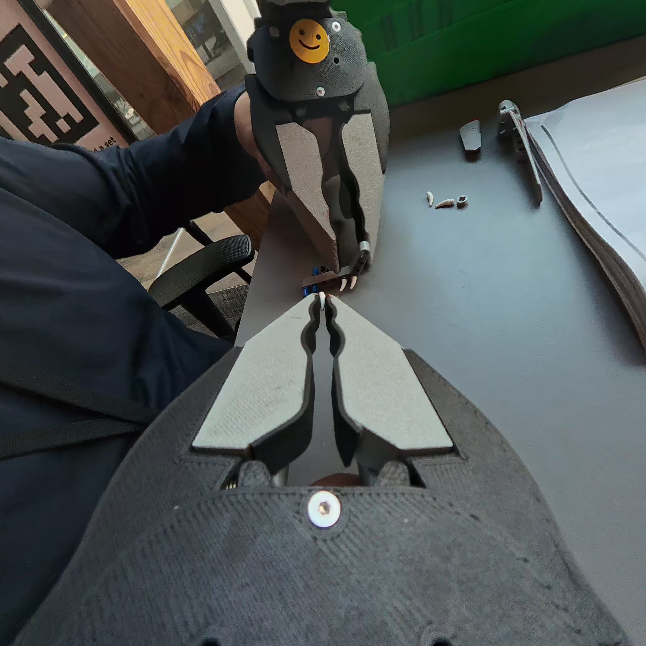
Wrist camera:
In this picture, how far from the camera is the assembly located at (362, 260)?
19 cm.
The surface at (313, 67) is how far from the camera?
17 cm.
Checking: how far is the open instruction booklet located at (594, 167) from my camera right now?
16 cm.
Can you tell how far the surface at (92, 204) is from the camera?
31 cm.
What's the depth to the surface at (168, 249)?
222 cm.
Depth of the surface at (344, 43) from the viewer?
17 cm.
